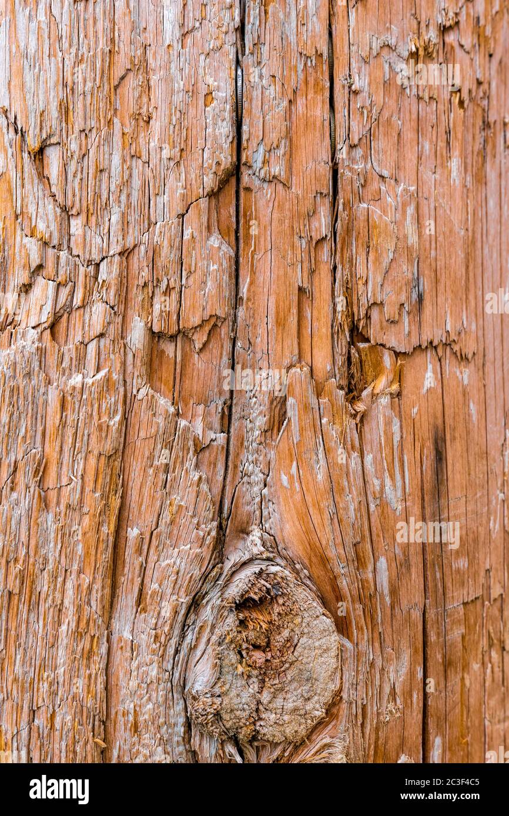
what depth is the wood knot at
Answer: 18.9cm
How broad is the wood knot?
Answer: 4.4cm
